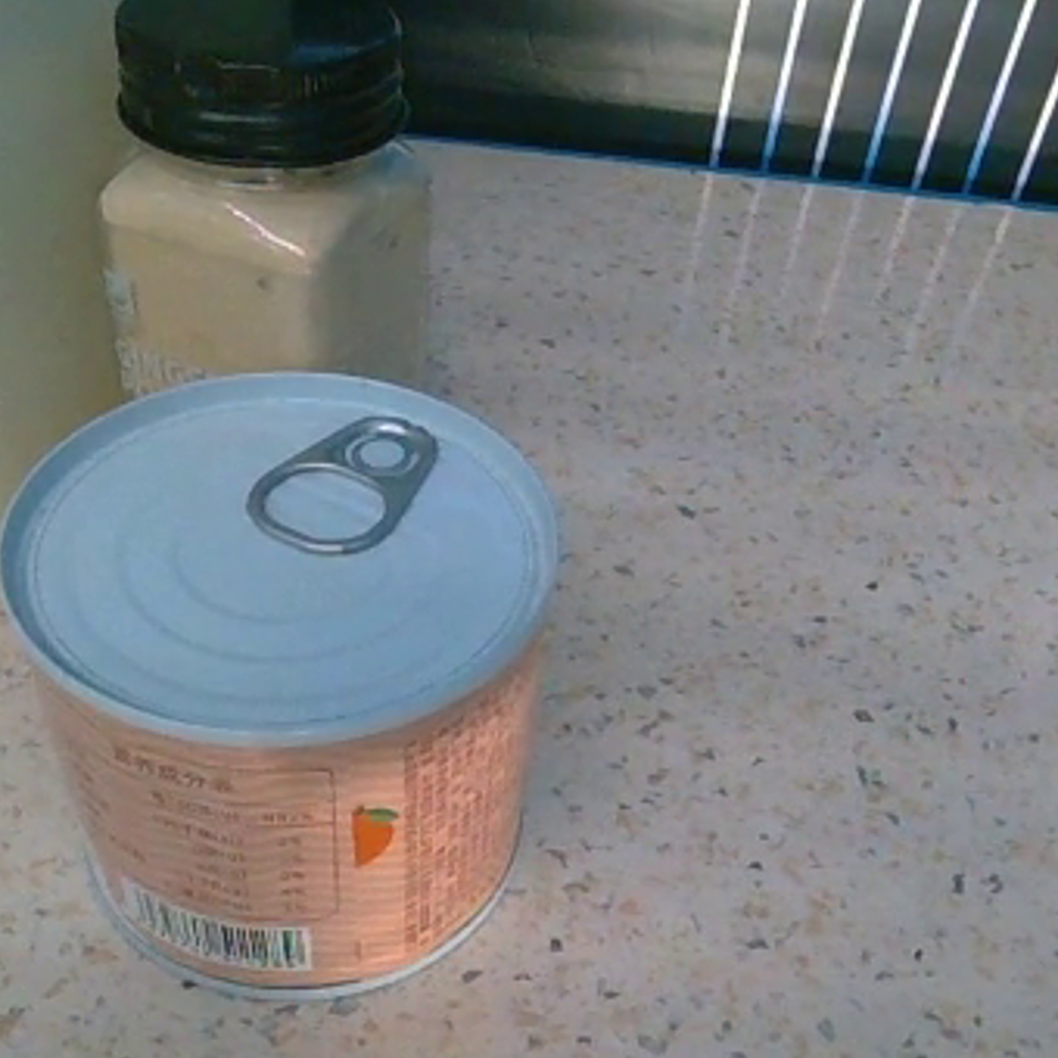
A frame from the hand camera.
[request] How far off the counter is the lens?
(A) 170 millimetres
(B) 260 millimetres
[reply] (A) 170 millimetres
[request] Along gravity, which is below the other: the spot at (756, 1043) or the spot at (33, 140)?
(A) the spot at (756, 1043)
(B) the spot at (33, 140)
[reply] (A) the spot at (756, 1043)
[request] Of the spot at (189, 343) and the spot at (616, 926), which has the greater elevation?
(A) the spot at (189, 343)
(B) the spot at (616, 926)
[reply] (A) the spot at (189, 343)
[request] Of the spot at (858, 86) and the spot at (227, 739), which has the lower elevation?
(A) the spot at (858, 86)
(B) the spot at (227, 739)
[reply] (A) the spot at (858, 86)
